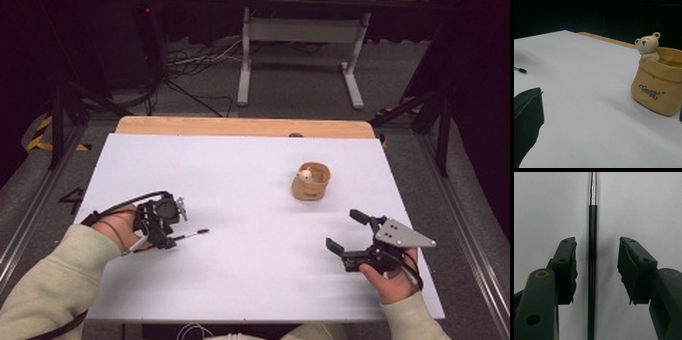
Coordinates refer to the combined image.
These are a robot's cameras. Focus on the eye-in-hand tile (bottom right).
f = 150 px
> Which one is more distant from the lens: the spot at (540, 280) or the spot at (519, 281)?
The spot at (519, 281).
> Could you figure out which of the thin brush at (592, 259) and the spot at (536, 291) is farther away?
The thin brush at (592, 259).
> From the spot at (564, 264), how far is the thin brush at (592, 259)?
46 mm.
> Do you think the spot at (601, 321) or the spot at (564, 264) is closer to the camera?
The spot at (564, 264).
